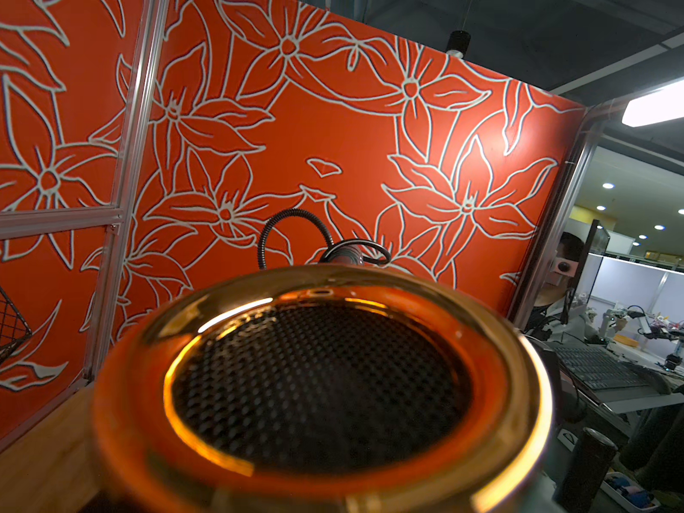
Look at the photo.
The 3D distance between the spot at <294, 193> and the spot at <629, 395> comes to 858 mm.
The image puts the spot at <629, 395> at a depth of 686 mm.
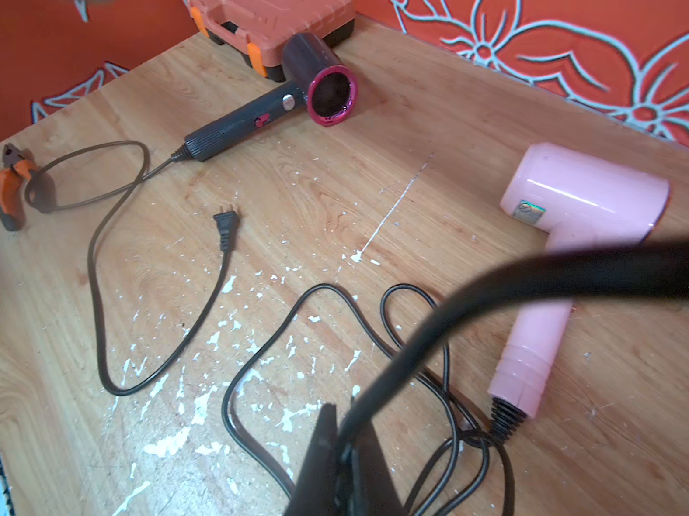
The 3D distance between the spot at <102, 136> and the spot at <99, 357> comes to 341 mm.
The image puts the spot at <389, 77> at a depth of 461 mm.
